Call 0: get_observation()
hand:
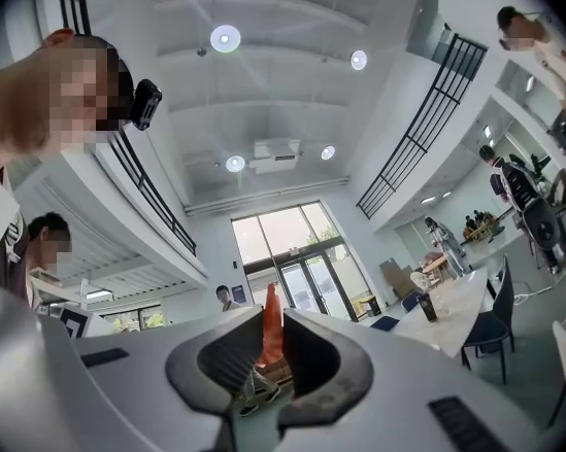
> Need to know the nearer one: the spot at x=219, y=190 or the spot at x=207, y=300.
The spot at x=207, y=300.
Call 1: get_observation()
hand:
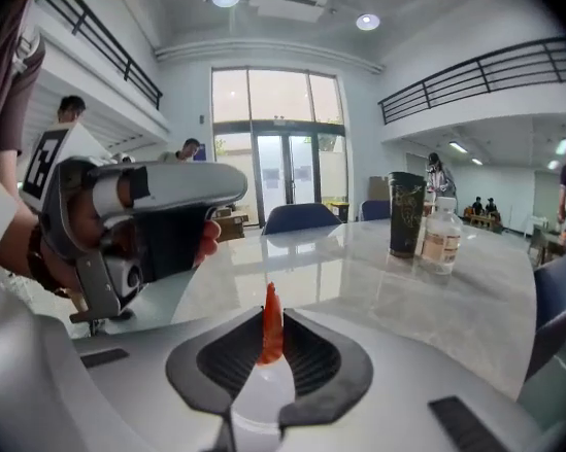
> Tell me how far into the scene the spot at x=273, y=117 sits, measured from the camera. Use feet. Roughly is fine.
11ft.
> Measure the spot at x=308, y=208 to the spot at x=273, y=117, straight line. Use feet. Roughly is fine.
13ft.
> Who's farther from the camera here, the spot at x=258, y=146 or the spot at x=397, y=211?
The spot at x=258, y=146.
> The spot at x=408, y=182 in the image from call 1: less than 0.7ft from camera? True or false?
False.
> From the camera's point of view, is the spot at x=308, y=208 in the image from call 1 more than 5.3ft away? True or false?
False.
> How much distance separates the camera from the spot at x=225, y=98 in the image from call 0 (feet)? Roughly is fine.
11ft.
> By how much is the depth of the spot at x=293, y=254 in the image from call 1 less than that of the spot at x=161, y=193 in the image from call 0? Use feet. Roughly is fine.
8ft.
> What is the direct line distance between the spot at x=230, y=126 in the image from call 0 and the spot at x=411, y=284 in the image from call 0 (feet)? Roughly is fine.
25ft.
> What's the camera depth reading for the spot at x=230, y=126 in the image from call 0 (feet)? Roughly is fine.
13ft.
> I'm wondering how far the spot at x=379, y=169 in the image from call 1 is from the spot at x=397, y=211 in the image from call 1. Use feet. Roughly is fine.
16ft.
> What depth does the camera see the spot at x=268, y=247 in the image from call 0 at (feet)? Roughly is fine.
16ft.
